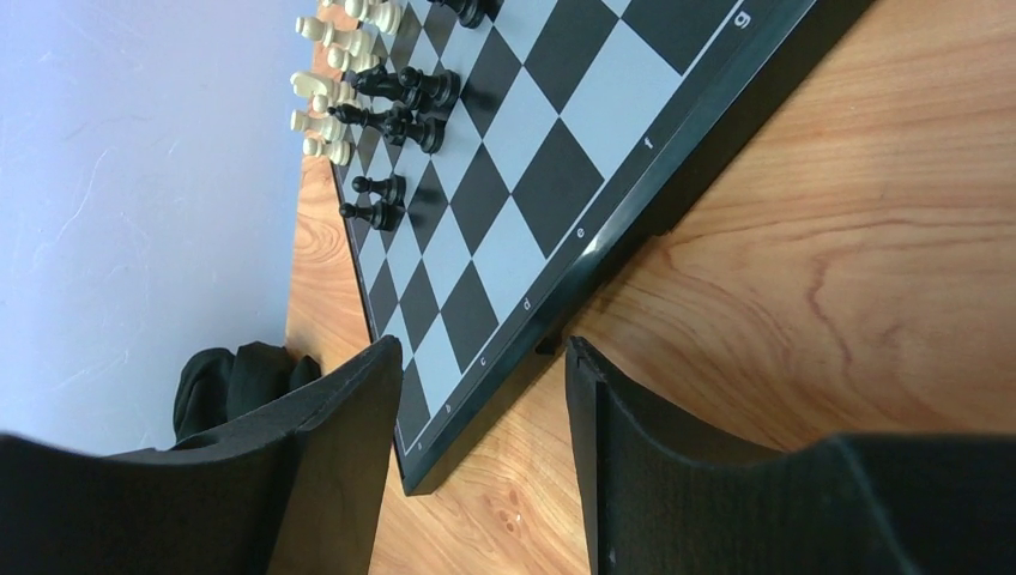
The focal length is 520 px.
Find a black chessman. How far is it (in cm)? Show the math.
Position in the image: (442, 84)
Edge pixels: (405, 86), (459, 91)
Size in the image = sqrt((459 - 405)^2 + (91 - 86)^2) = 54 px
Real size ≈ 2.4 cm
Distance = focal length * real size / size in the image = 520 * 2.4 / 54 = 23.1 cm
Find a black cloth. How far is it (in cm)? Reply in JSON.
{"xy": [230, 382], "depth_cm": 39.9}
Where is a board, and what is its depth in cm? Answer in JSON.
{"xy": [622, 90], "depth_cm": 13.6}
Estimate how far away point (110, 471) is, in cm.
4.1
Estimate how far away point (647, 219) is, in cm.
13.4
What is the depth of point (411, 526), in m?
0.26
